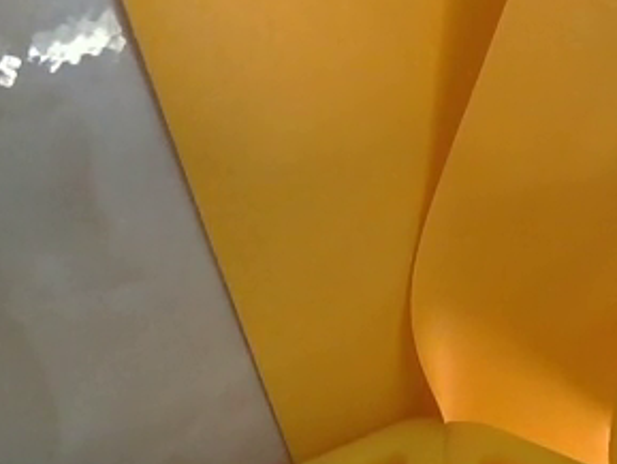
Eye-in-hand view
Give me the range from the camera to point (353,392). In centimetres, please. Approx. 8.9 centimetres
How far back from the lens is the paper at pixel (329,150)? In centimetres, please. Approx. 8.2 centimetres
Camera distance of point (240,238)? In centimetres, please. Approx. 7.8 centimetres
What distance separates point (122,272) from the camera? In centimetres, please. Approx. 7.3 centimetres
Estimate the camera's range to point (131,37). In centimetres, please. Approx. 7.0 centimetres
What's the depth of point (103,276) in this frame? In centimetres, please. Approx. 7.2 centimetres
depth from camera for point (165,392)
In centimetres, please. Approx. 7.7 centimetres
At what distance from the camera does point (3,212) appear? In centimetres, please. Approx. 6.7 centimetres
